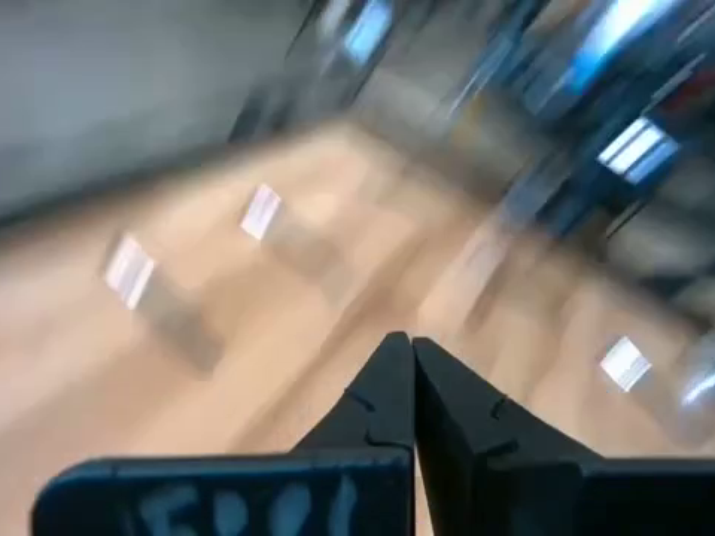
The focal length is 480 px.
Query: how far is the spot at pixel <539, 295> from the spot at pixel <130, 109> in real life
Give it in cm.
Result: 140.4 centimeters
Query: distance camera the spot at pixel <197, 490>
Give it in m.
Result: 0.036 meters
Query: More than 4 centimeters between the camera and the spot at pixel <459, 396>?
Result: Yep
